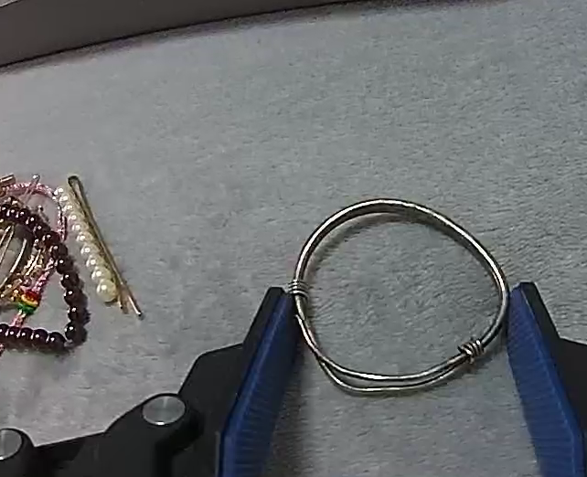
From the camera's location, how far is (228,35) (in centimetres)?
20.7

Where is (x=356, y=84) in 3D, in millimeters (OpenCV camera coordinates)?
(19, -47, 167)

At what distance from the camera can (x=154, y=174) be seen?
17.5 cm

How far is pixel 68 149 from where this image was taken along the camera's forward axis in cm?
20.1

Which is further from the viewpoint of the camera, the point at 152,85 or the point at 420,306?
the point at 152,85

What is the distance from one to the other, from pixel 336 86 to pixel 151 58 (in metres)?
0.090

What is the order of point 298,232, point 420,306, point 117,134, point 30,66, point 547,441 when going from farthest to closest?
1. point 30,66
2. point 117,134
3. point 298,232
4. point 420,306
5. point 547,441

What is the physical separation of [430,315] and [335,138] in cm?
6.2

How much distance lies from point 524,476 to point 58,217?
0.515 ft

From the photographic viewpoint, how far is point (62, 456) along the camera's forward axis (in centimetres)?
8.0

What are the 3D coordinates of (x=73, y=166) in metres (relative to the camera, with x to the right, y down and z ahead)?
(-0.081, -0.024, 0.193)

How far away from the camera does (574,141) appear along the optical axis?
12.8 centimetres

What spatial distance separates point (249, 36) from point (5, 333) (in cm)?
13.5

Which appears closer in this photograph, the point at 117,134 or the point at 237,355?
the point at 237,355

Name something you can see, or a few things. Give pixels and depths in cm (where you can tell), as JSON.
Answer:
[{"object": "pearl hairpin", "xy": [89, 249], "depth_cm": 16.0}, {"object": "silver wire bangle", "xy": [403, 298]}]

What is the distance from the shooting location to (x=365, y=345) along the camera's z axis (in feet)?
0.392

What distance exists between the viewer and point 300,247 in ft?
0.459

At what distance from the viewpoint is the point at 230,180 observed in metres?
0.161
